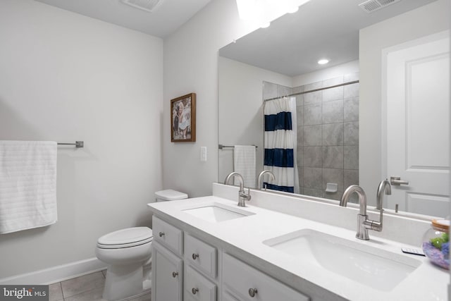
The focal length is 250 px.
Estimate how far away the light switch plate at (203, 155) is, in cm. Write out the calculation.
Edges: (203, 146), (203, 161)
Physical span: about 13.5 cm
Span in pixels = 161 - 146 = 15 px
Depth = focal length * physical span / span in pixels = 250 * 13.5 / 15 = 225.0 cm
